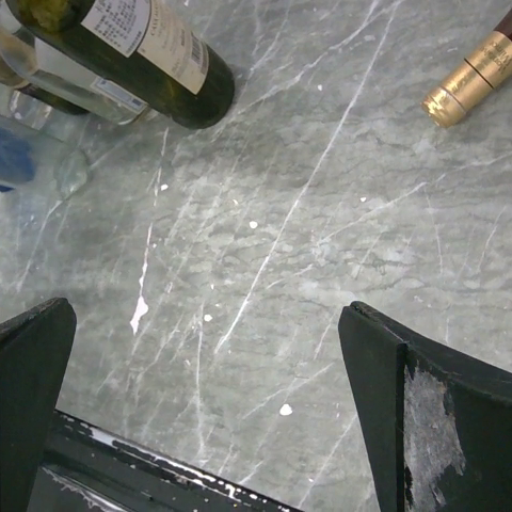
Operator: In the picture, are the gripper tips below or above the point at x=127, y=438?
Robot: Above.
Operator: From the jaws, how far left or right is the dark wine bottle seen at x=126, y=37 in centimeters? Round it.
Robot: left: 6
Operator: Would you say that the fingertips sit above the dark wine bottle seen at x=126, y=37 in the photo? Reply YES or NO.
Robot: NO.
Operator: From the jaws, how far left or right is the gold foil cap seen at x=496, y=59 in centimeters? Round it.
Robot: right: 18
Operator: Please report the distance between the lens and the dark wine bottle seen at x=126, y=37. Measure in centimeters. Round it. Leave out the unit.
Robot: 32
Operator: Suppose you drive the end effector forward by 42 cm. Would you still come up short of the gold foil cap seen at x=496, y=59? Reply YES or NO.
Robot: NO.
